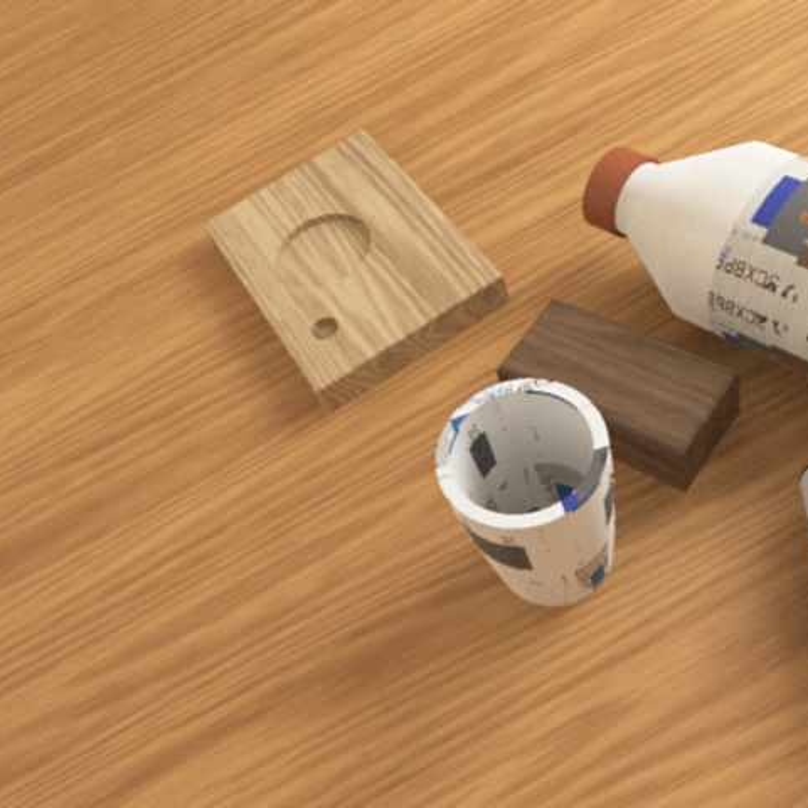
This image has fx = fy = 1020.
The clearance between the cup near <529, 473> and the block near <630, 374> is 1.7 cm.
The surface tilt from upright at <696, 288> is 14 degrees.
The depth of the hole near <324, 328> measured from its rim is 0.5 cm.
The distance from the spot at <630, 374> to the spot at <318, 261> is 14.9 cm.
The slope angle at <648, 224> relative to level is 60 degrees.
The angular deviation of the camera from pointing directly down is 38 degrees.
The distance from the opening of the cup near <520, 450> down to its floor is 5.9 cm.
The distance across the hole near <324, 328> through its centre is 1.1 cm.
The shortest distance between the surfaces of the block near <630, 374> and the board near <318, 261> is 3.0 cm.
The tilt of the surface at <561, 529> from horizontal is 88 degrees.
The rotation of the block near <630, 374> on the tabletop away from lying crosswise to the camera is 38 degrees.
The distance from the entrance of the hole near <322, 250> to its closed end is 0.4 cm.
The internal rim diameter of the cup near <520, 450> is 4.0 cm.
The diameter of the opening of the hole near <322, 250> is 4.1 cm.
